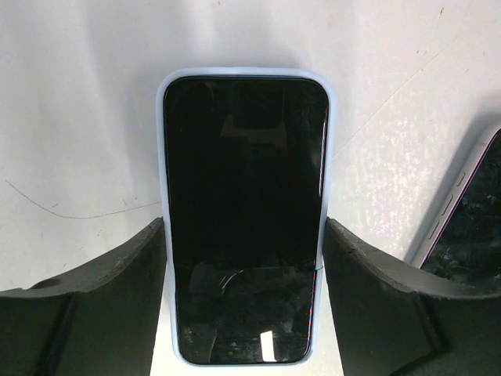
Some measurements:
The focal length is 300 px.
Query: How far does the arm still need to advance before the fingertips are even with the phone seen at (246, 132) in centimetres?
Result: Roughly 2.2 centimetres.
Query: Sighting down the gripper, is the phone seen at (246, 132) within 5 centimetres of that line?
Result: Yes.
